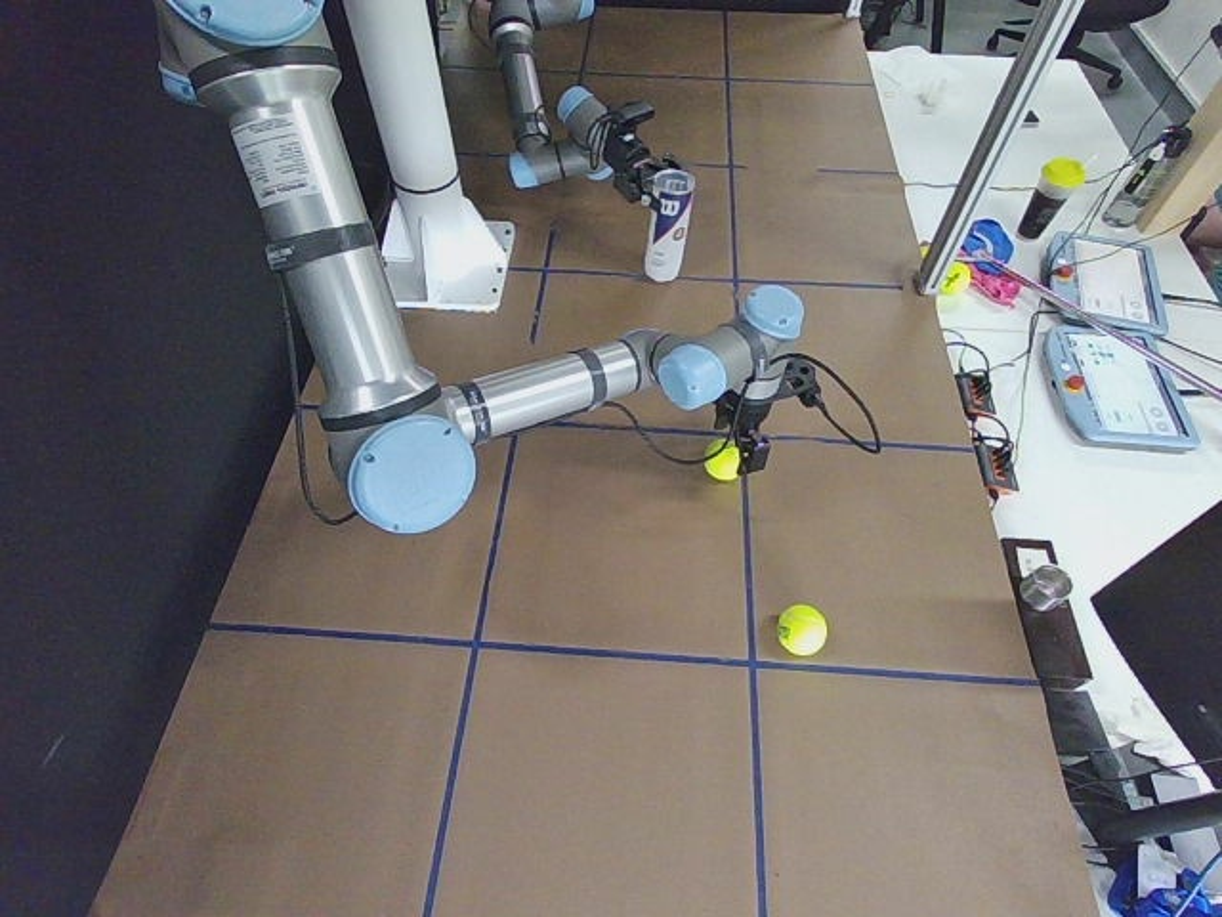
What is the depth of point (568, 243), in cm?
153.5
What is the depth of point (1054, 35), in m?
1.014
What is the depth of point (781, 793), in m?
0.912
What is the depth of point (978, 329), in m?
1.534
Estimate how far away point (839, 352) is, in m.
1.354
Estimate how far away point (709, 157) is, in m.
1.723
